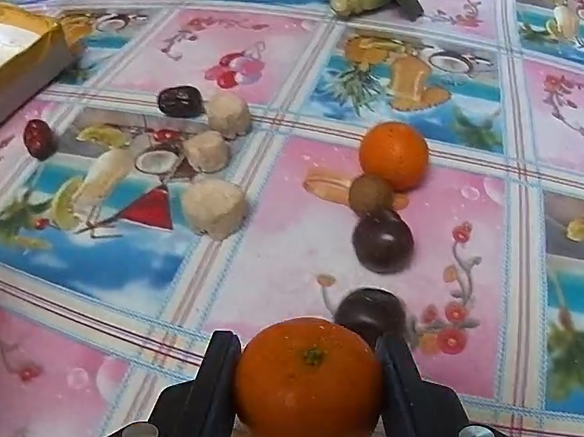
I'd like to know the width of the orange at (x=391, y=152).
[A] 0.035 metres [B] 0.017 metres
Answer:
A
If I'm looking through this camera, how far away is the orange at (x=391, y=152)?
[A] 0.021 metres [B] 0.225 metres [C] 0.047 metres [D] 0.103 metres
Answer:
B
